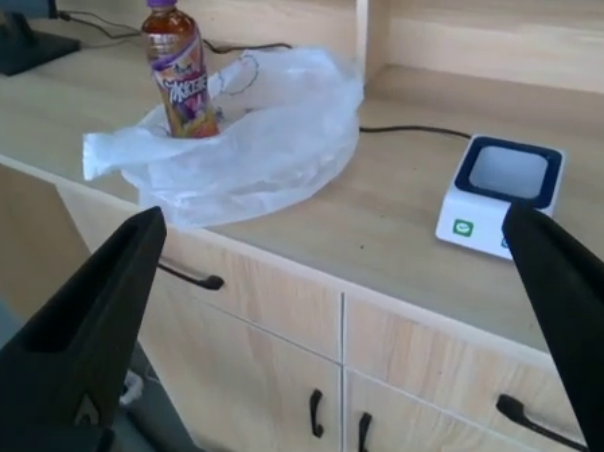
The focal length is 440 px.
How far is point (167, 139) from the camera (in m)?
0.41
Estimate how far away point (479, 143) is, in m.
0.42
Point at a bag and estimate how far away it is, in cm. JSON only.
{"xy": [267, 131], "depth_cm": 42.4}
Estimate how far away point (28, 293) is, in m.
1.41
